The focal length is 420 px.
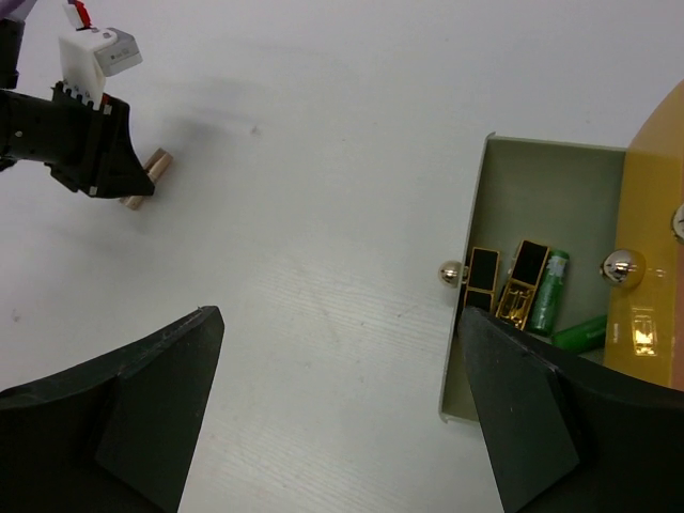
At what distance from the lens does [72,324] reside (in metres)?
0.468

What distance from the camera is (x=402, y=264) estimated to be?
405mm

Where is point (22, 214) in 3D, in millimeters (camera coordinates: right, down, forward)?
(-405, -52, 534)

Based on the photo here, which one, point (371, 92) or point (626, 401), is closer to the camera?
point (626, 401)

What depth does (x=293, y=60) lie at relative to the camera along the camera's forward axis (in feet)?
1.678

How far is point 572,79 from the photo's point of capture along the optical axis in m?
0.423

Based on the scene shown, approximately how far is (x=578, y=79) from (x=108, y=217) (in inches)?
21.34

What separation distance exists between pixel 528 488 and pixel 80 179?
44.3cm

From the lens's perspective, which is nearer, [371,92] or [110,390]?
[110,390]

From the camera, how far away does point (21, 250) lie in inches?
20.35

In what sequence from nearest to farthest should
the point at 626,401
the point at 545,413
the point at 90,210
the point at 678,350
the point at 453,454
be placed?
the point at 626,401 → the point at 545,413 → the point at 678,350 → the point at 453,454 → the point at 90,210

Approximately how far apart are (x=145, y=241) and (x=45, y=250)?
0.141 m

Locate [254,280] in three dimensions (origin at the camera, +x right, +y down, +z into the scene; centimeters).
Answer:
(-8.6, 2.6, 43.4)

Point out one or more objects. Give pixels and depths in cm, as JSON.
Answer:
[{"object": "open drawer", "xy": [534, 182], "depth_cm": 34.0}, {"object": "round metal knob", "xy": [450, 273], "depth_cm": 33.3}]

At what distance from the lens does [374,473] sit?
0.356m

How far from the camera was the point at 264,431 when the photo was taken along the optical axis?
38.7cm

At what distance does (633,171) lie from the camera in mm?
275

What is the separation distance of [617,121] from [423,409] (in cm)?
32.9
